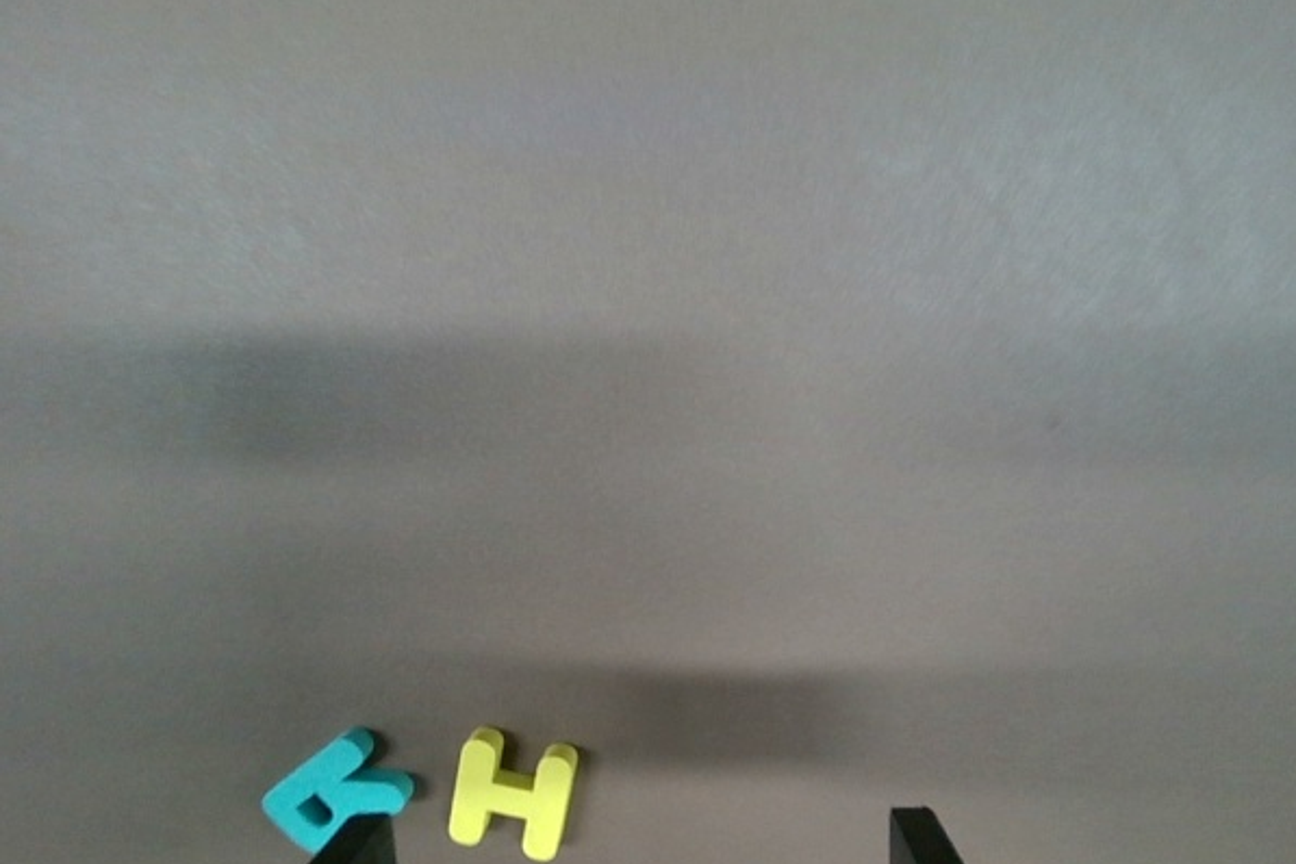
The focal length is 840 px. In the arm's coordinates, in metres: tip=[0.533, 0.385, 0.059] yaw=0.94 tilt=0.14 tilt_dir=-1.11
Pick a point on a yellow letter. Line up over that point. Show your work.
Yellow letter: at (489, 789)
Where the gripper would land: (670, 691)
Offset right in the picture ≈ -0.048 m
Offset up in the picture ≈ -0.025 m
Picture right, in the arm's axes = (cos(yaw), sin(yaw)) = (cos(0.94), sin(0.94)) = (0.590, 0.808)
Picture up, in the arm's axes = (-sin(yaw), cos(yaw)) = (-0.808, 0.590)
Move = offset right · picture right + offset up · picture up = -0.048 · (0.590, 0.808) + (-0.025) · (-0.808, 0.590) = (-0.008, -0.054) m
New position = tip + move = (0.533, 0.385) + (-0.008, -0.054) = (0.525, 0.331) m
Distance to move = √((-0.008)² + (-0.054)²) = 0.055 m
Lined up before moving (within 0.02 m)? 0.055 ≥ 0.02, so no
